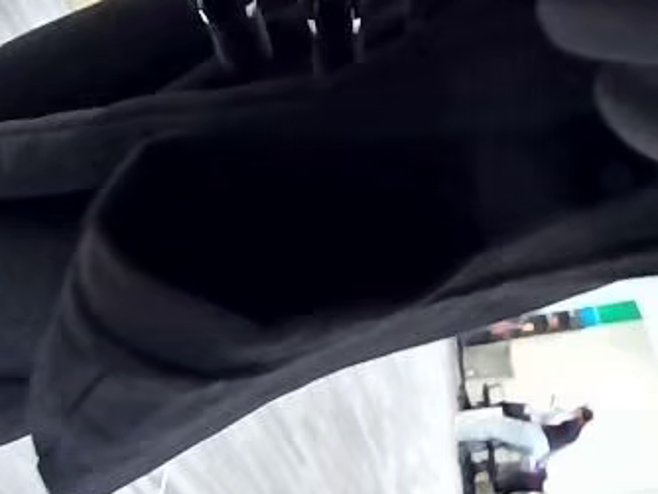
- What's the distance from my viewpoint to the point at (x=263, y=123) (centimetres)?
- About 10.3 centimetres.
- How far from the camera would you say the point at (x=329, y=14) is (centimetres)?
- Its depth is about 10.7 centimetres.
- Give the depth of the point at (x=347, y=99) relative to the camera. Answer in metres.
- Estimated at 0.110 metres.
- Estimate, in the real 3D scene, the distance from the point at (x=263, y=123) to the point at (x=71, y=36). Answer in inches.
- It's about 2.0 inches.
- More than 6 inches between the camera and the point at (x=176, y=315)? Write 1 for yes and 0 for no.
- 0
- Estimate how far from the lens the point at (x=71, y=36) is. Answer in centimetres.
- The camera is 12.8 centimetres from the point at (x=71, y=36).
